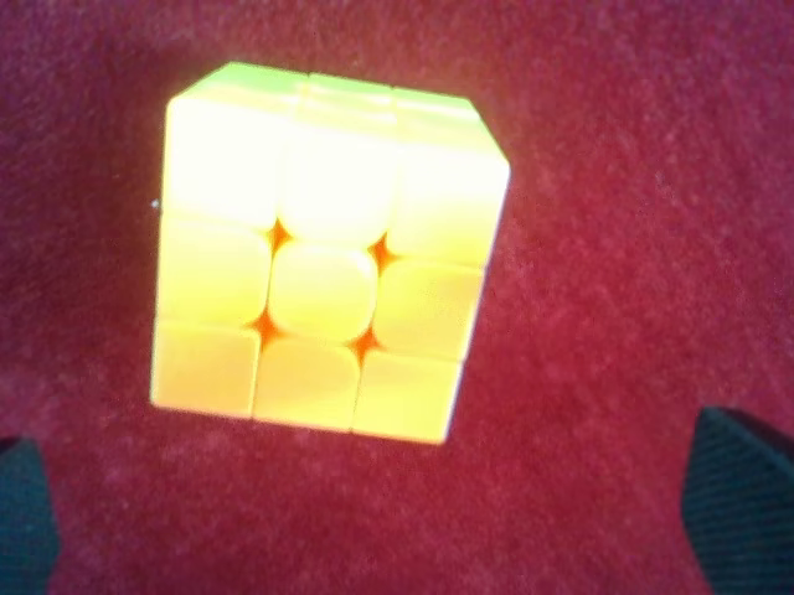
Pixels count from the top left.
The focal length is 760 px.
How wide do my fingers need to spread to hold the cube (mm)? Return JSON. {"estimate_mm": 57}
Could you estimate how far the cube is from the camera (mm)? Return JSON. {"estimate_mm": 134}
